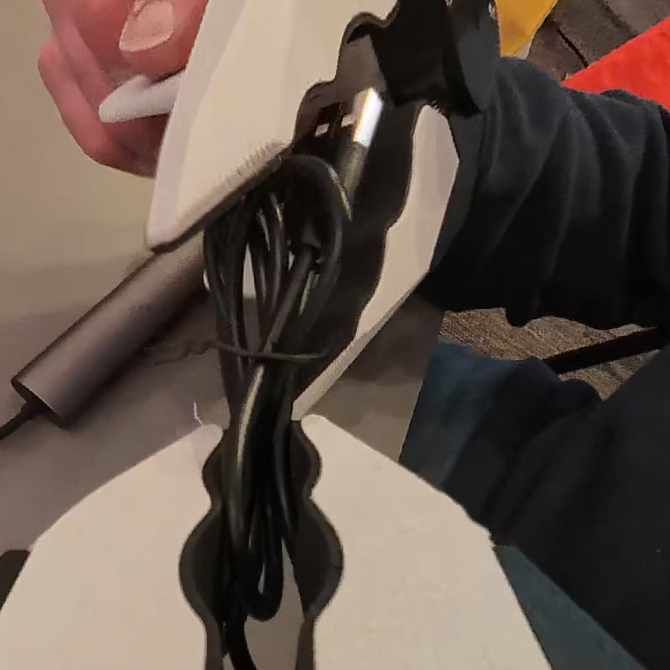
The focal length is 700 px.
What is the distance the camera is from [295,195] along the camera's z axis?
13.3 cm

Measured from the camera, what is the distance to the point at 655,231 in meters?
0.420

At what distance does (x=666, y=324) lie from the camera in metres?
0.452

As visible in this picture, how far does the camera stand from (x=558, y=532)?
350 millimetres

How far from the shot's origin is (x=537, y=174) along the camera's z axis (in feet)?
1.207

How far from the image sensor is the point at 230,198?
121 millimetres

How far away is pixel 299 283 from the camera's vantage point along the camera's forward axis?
0.412 ft
